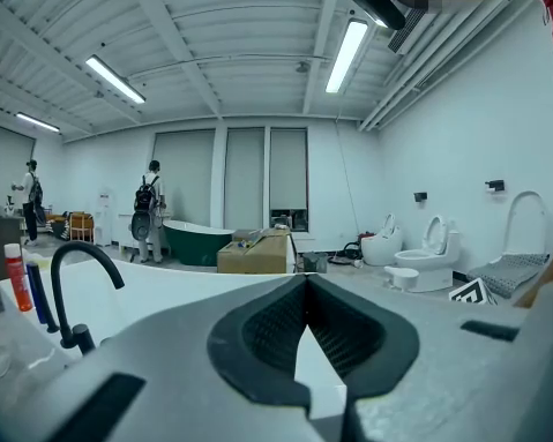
> Give me the depth of the spot at pixel [364, 70].
1.79 m
> Would you say the spot at pixel [163, 239] sits under 2 m away from the camera? (Y/N)
N
> Say which is nearer to the lens: the spot at pixel [381, 74] or the spot at pixel [395, 178].
the spot at pixel [381, 74]
> Please determine whether the spot at pixel [164, 223] is closer to the camera than the spot at pixel [301, 35]. (Y/N)
N
